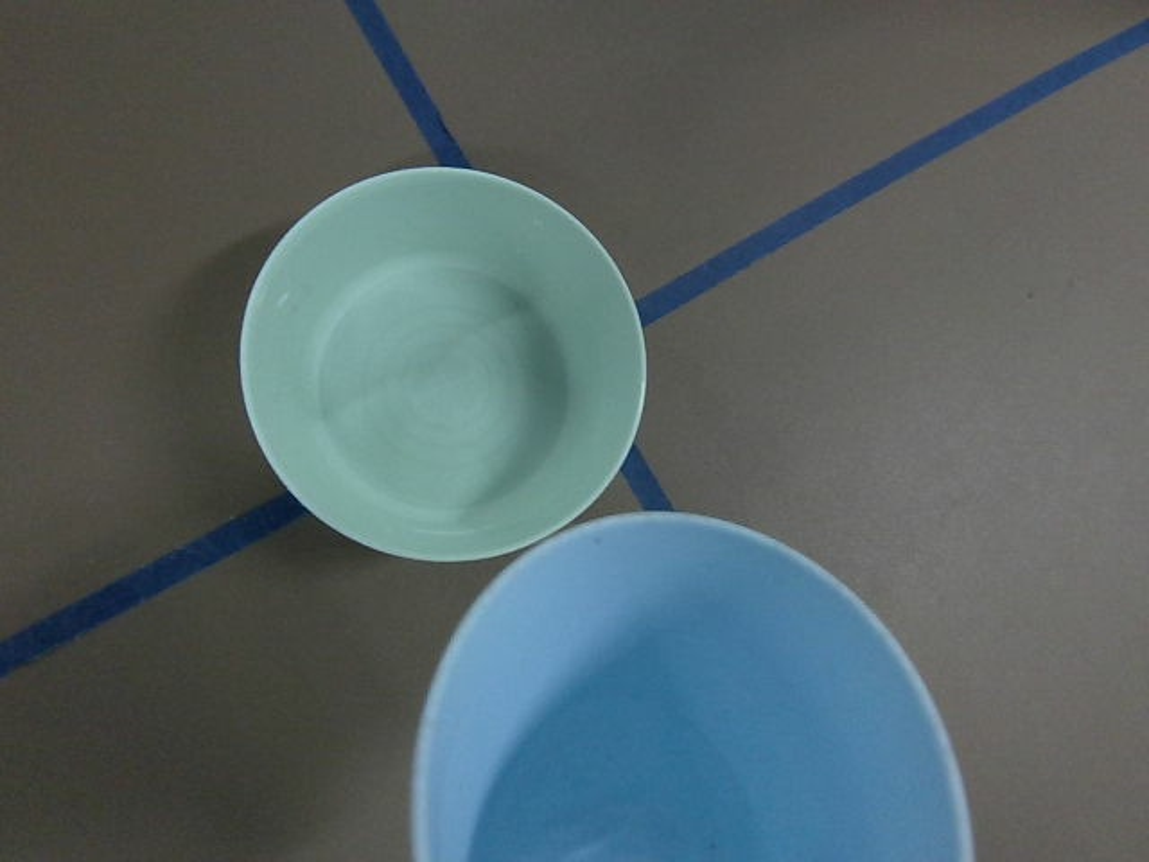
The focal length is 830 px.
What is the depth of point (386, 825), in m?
0.259
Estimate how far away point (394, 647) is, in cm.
26.7
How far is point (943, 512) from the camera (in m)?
0.310
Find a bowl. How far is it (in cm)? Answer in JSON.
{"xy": [444, 360], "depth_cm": 27.7}
